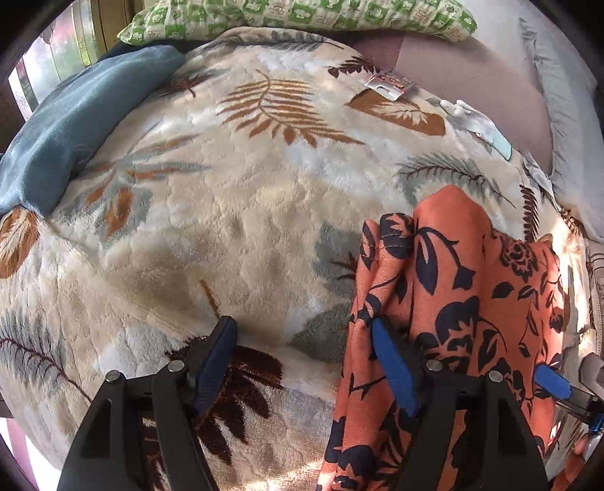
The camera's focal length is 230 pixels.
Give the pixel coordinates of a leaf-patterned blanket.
column 234, row 211
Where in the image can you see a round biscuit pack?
round biscuit pack not visible
